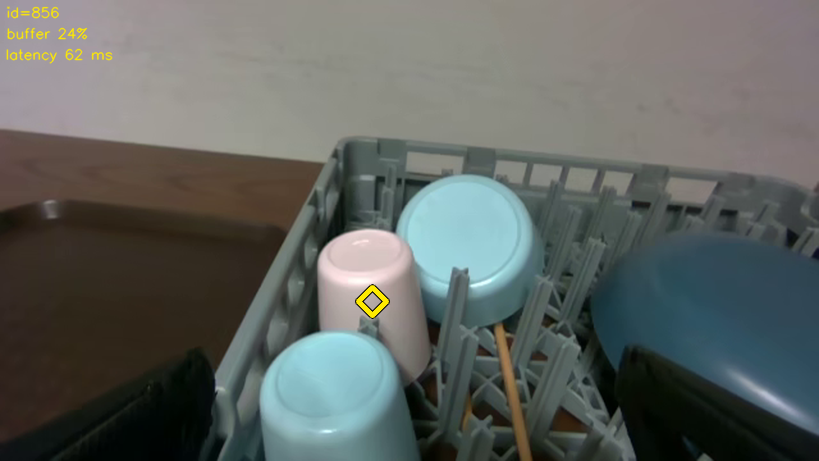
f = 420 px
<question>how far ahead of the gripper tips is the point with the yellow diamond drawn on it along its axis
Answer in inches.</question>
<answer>4.7 inches</answer>
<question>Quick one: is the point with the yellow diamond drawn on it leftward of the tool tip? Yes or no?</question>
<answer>Yes</answer>
